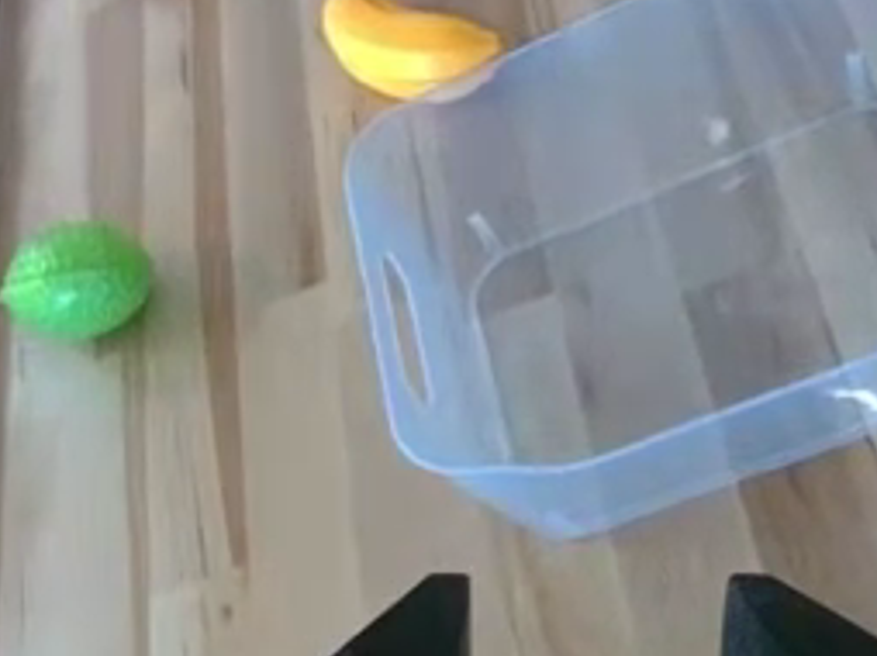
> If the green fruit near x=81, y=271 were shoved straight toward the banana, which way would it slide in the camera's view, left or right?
right
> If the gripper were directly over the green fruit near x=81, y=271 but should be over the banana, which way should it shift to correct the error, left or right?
right
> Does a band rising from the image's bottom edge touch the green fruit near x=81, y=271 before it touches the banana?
yes
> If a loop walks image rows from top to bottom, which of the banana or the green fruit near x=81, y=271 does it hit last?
the green fruit
